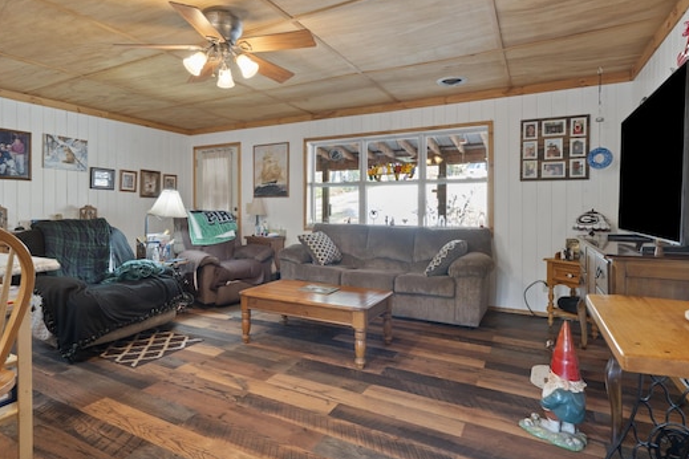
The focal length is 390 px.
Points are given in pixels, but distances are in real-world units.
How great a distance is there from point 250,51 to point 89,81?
219 cm

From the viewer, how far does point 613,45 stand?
3.15m

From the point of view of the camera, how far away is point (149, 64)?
3270 millimetres

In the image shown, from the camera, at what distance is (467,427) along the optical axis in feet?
6.87

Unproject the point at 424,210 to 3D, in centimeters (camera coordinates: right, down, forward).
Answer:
(96, -24, 485)

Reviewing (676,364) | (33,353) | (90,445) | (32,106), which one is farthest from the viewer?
(32,106)

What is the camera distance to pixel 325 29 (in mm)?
2742

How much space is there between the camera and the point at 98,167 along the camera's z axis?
4.84m

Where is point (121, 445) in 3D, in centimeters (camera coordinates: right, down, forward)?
(-106, 102, 186)

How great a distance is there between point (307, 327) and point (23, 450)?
2.28 meters

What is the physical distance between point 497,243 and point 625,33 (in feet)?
7.28

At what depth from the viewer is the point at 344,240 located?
4.87m

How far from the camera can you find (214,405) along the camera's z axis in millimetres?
2240

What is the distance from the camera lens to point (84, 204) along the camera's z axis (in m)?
4.71

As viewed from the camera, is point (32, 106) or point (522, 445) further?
point (32, 106)

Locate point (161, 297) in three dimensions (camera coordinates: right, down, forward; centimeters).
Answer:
(-160, 59, 336)

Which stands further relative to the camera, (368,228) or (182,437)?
(368,228)

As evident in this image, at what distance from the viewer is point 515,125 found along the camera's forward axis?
169 inches

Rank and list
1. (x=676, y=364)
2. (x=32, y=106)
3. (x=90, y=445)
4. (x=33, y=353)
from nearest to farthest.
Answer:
(x=676, y=364)
(x=90, y=445)
(x=33, y=353)
(x=32, y=106)

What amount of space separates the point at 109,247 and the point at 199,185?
2.66 metres

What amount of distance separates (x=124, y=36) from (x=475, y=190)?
378cm

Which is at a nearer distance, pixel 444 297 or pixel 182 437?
pixel 182 437

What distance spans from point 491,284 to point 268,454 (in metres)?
3.29
